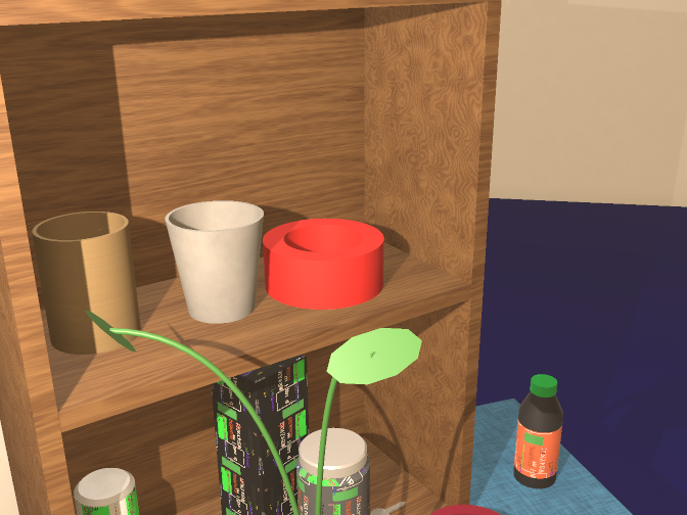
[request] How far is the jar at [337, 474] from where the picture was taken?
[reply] The camera is 75.8 cm from the jar at [337, 474].
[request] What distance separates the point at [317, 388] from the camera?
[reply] Depth: 92.6 cm.
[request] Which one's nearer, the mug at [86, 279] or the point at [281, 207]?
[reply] The mug at [86, 279].
